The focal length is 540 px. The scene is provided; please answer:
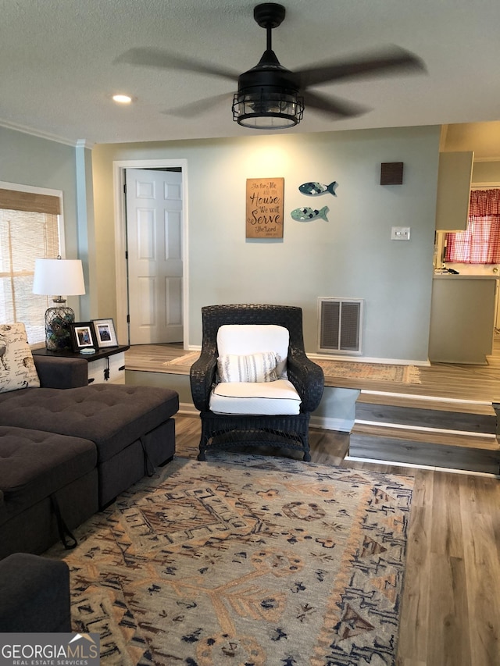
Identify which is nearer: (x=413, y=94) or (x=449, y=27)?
(x=449, y=27)

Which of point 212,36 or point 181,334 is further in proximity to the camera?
point 181,334

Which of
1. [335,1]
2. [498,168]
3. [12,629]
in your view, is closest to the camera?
[12,629]

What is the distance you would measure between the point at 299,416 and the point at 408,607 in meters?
1.55

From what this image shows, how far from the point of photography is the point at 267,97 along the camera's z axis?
2236 mm

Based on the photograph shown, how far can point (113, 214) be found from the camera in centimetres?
594

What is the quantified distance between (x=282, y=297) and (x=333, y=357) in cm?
79

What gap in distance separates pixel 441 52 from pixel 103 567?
2806mm

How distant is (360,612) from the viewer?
6.92 feet

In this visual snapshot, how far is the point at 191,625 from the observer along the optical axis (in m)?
2.02

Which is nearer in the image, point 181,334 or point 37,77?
point 37,77

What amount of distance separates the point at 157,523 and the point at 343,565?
3.11ft

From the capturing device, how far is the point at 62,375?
3.63 m

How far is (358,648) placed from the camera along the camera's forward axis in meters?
1.92

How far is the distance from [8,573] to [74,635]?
29 cm

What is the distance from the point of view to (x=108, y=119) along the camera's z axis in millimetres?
3941

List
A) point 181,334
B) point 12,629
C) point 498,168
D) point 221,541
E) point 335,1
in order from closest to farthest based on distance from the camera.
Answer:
point 12,629, point 335,1, point 221,541, point 181,334, point 498,168

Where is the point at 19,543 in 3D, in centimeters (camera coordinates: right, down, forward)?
(-96, 87, 225)

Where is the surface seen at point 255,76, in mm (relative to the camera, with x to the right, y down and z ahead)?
(21, -1045, 2221)

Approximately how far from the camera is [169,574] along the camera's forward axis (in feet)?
7.66

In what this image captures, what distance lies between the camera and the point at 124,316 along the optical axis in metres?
6.13

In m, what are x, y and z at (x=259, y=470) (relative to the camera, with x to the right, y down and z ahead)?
(0.06, 0.88, 3.47)

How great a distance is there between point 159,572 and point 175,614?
0.30 metres
